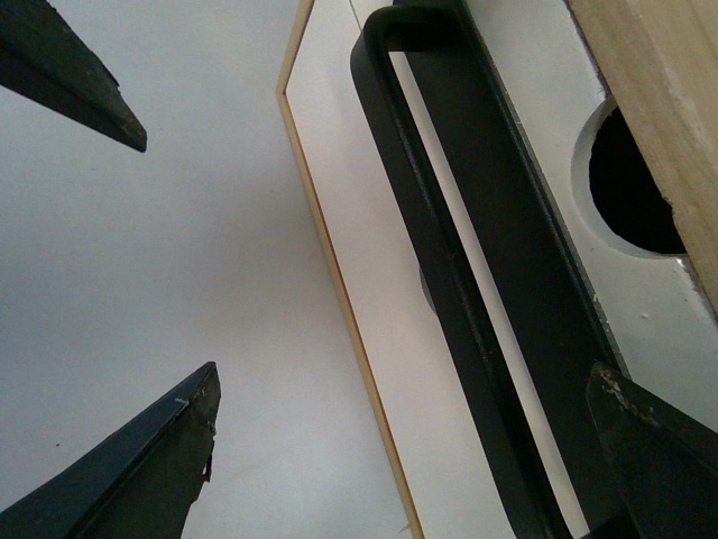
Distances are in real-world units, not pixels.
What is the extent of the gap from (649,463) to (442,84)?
111 millimetres

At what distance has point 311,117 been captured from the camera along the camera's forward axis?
0.865ft

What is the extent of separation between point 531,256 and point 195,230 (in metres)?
0.201

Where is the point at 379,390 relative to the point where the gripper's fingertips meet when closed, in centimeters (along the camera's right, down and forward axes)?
(0.3, 4.3, 15.2)

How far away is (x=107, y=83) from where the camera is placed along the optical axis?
0.102 m

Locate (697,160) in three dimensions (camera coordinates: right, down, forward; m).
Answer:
(0.068, -0.023, 0.088)

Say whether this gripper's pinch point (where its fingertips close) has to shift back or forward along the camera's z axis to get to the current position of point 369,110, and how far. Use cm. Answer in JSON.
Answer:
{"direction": "forward", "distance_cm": 3.1}

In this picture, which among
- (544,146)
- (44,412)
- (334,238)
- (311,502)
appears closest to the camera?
(544,146)

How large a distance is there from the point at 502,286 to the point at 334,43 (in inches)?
6.21

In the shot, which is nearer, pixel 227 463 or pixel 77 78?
pixel 77 78

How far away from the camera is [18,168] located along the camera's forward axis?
238 mm

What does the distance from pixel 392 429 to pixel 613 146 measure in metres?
0.186

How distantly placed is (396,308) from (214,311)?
0.346 ft

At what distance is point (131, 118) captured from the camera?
106mm

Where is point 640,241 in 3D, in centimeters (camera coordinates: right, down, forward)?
(6.7, -0.8, 10.6)

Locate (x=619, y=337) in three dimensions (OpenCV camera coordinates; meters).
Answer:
(0.065, 0.016, 0.111)

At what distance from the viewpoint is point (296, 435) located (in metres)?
0.245

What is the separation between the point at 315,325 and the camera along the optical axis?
26.9 cm

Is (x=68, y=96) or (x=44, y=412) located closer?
(x=68, y=96)

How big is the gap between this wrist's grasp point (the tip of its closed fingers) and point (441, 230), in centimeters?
3.9

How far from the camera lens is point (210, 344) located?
0.245 m

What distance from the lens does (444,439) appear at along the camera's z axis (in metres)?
0.198

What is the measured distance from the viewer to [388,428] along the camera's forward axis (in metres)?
0.251

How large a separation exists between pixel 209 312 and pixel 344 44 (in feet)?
0.512

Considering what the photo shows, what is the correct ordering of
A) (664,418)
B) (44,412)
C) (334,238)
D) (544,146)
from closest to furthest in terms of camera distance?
(664,418) < (544,146) < (44,412) < (334,238)

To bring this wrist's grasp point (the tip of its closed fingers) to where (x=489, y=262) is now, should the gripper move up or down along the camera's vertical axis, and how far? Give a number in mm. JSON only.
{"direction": "up", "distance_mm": 26}

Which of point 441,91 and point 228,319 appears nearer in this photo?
point 441,91
